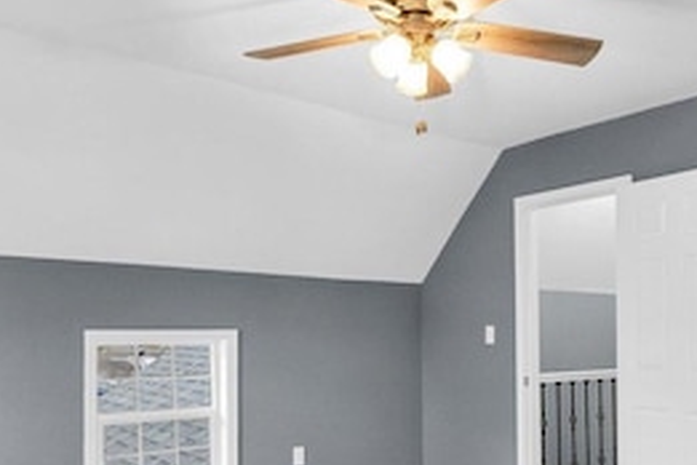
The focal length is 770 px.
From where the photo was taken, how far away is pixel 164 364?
4.85 meters

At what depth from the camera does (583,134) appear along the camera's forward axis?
14.6ft

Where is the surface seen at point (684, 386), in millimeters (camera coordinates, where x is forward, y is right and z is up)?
(3634, 1707, -777)

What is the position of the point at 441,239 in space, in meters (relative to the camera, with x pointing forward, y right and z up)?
(5.45, 0.69, -0.06)

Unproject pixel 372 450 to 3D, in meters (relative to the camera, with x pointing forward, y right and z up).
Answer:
(5.34, 0.19, -1.56)

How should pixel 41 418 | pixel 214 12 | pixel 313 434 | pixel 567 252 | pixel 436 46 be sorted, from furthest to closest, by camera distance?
pixel 567 252
pixel 313 434
pixel 41 418
pixel 214 12
pixel 436 46

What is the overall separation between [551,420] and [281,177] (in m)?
2.82

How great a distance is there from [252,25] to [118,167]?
51.9 inches

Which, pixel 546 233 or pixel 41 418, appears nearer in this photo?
pixel 41 418

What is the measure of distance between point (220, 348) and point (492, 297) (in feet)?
5.89

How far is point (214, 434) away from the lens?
4905mm

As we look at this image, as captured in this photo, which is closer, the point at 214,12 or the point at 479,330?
the point at 214,12

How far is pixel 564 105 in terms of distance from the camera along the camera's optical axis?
4051 millimetres

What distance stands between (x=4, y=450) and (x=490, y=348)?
2.88 metres

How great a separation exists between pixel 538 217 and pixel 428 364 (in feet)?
4.60

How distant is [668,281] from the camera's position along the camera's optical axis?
3.76 m

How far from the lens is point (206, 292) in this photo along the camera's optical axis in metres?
4.89

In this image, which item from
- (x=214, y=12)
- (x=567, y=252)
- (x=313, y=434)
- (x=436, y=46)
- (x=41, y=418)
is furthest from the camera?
(x=567, y=252)

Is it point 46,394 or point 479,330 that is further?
point 479,330

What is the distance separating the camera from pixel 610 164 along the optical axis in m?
4.25

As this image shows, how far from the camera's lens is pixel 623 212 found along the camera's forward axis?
159 inches

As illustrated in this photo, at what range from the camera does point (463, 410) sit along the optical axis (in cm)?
520

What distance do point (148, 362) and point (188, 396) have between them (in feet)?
1.15
